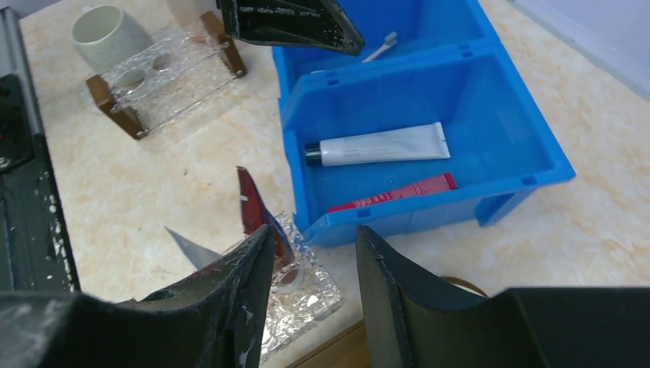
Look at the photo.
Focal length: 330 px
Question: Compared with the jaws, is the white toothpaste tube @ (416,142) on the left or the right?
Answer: I'm going with right.

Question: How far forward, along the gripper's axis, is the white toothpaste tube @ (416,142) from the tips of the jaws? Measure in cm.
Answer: Roughly 21.5 cm ahead of the tips.

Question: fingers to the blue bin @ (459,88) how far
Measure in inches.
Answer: Around 11.4 in to the blue bin @ (459,88).

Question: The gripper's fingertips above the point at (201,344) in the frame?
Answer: Yes.

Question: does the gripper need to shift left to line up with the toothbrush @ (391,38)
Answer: No.

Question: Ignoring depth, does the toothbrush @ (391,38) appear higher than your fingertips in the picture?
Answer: Yes.

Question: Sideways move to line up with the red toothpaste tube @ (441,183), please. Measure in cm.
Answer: It comes to 13.4 cm right.

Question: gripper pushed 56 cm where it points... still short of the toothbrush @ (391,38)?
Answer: No.

